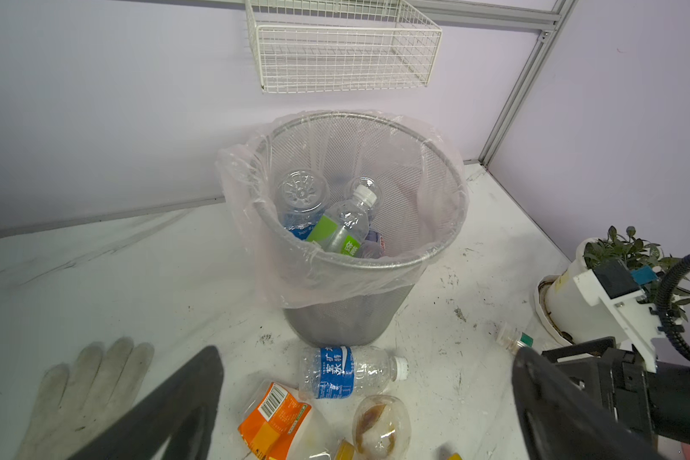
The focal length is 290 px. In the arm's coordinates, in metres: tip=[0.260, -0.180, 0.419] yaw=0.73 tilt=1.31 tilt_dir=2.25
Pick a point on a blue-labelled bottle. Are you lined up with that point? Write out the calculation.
Blue-labelled bottle: pixel (345, 371)
Spot straight below the gripper: below the picture
Offset right in the picture ≈ 0.028 m
Offset up in the picture ≈ 0.112 m
Picture right, in the arm's axes = (cos(yaw), sin(yaw)) = (cos(0.73), sin(0.73)) = (0.745, 0.667)
Picture up, in the arm's axes = (-sin(yaw), cos(yaw)) = (-0.667, 0.745)
Move = offset right · picture right + offset up · picture up = 0.028 · (0.745, 0.667) + 0.112 · (-0.667, 0.745) = (-0.054, 0.102) m
Goal = tip + move = (0.260, -0.180) + (-0.054, 0.102) = (0.206, -0.078) m
Length of the move = √((-0.054)² + 0.102²) = 0.115 m
Lined up (within 0.02 m)? 0.115 ≥ 0.02, so no
